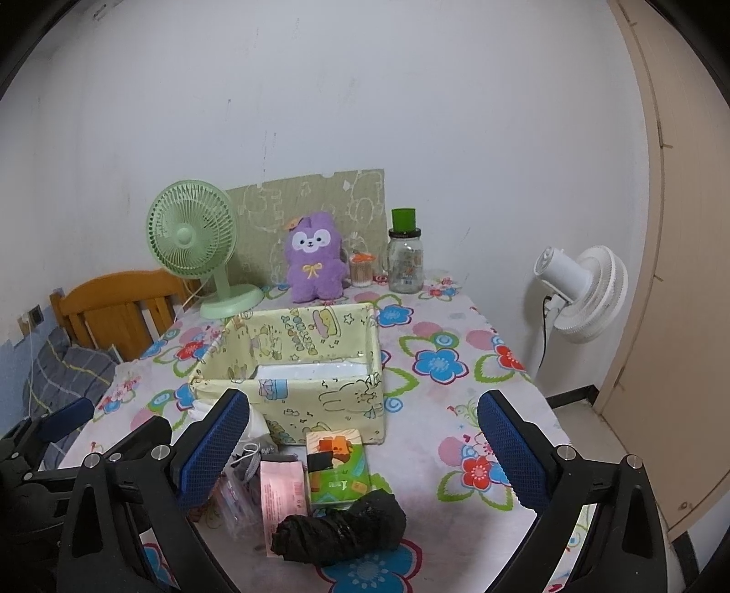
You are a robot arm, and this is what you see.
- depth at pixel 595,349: 925 mm.
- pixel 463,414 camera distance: 301 mm.
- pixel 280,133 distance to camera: 580 mm.
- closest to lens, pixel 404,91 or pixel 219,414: Pixel 219,414.
